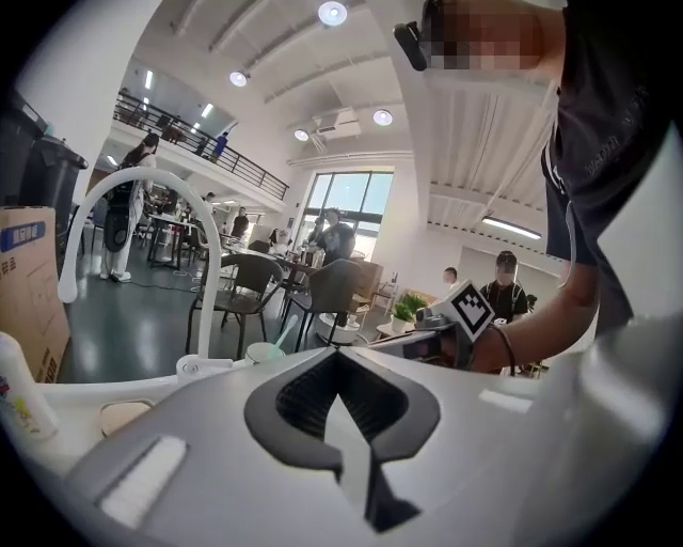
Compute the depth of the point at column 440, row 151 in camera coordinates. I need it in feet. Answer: 5.4 ft.
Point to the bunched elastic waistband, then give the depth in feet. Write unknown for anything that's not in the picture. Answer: unknown
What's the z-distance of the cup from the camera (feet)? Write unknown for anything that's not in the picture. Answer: Depth: 1.0 ft.
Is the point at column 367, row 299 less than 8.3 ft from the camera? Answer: nope
